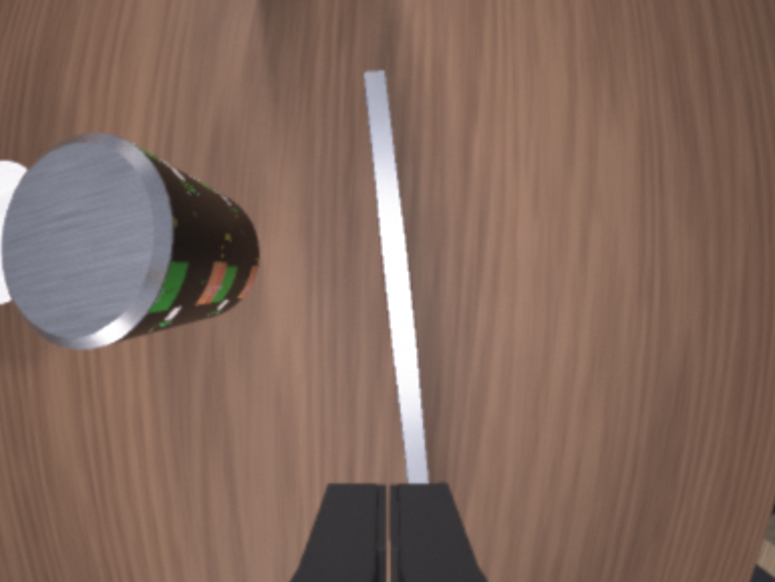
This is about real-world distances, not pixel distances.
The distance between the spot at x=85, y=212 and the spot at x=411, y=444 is 173 mm.
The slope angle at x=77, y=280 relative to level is 0°.
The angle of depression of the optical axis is 87°.
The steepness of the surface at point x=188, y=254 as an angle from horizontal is 90°.
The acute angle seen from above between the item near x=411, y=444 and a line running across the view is 84°.
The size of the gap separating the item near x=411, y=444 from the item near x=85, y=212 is 61 mm.
